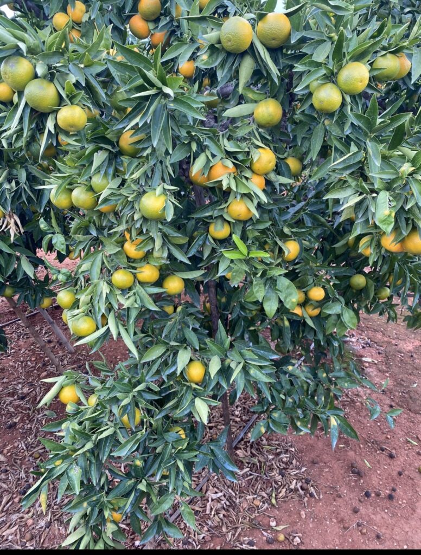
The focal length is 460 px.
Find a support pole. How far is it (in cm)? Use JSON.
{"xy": [36, 335], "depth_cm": 183.5}
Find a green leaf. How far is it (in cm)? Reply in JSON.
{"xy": [246, 70], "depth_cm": 86.7}
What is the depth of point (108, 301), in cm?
95.3
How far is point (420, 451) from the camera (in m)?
1.760
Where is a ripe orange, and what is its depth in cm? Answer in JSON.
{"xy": [236, 35], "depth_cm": 80.6}
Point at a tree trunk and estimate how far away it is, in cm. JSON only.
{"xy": [215, 331], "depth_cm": 132.0}
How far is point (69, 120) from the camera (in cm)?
82.5
